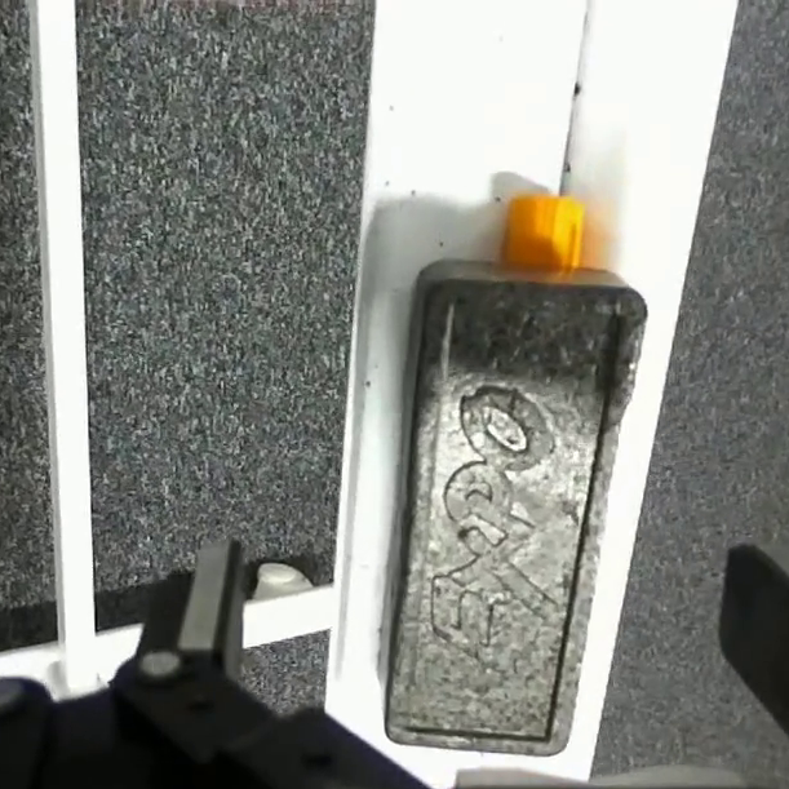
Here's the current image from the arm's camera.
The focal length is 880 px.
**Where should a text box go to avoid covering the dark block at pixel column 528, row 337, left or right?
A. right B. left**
B. left

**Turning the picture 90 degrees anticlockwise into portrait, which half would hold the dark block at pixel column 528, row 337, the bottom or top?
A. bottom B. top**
B. top

